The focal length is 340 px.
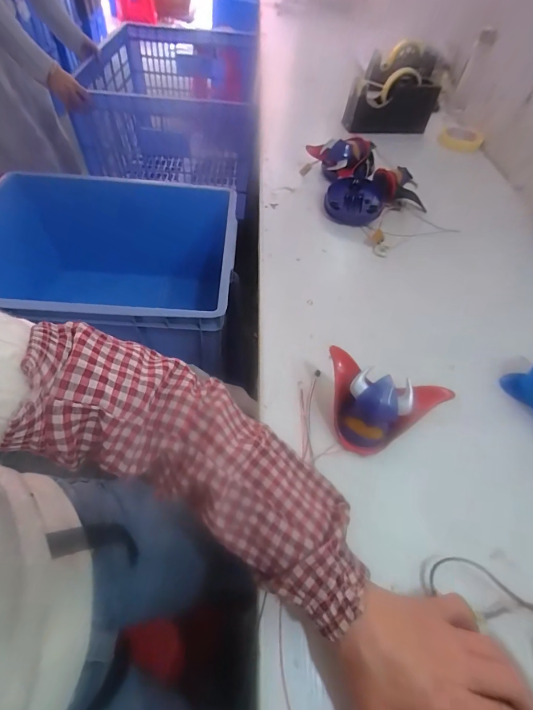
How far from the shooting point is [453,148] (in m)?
0.922

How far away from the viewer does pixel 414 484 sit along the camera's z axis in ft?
1.622

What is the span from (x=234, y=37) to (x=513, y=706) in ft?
7.018

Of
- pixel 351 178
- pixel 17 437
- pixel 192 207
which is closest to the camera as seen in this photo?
pixel 17 437

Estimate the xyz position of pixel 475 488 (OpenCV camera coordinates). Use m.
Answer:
(0.266, 0.170, 0.455)

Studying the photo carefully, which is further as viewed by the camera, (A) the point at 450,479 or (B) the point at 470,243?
(B) the point at 470,243

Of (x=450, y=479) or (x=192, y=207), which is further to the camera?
(x=192, y=207)

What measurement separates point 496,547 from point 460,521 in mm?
42

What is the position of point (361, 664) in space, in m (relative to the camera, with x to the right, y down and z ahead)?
(0.061, 0.204, 0.232)

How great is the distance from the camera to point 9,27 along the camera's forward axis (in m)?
0.836

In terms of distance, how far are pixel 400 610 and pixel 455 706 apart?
5.3 cm

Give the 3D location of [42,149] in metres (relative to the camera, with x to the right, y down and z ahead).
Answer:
(-0.817, -0.752, 1.154)

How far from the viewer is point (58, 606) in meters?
0.293

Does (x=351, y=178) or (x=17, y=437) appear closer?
(x=17, y=437)

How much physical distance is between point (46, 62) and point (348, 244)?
1.038 m

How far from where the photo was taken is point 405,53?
918 mm

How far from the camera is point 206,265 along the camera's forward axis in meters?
0.952

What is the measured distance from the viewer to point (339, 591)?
24.0cm

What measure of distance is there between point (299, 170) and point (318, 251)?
0.240m

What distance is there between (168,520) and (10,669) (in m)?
0.234

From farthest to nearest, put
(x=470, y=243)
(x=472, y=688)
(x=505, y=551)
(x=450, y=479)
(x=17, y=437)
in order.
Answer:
(x=470, y=243)
(x=450, y=479)
(x=505, y=551)
(x=472, y=688)
(x=17, y=437)

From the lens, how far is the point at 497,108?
2.648 feet

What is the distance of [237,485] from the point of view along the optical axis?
25.9 cm
